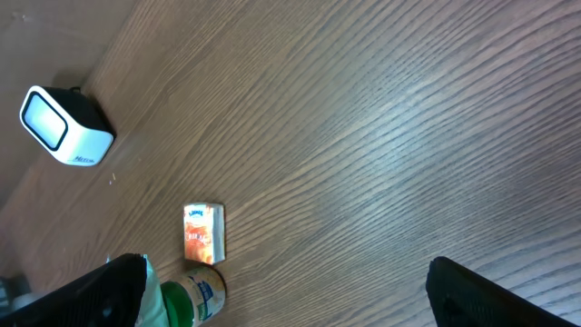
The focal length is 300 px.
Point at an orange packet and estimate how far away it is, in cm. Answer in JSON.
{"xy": [202, 213], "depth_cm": 38.2}
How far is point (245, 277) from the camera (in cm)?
38.6
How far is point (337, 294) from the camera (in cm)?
32.4
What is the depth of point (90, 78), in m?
0.546
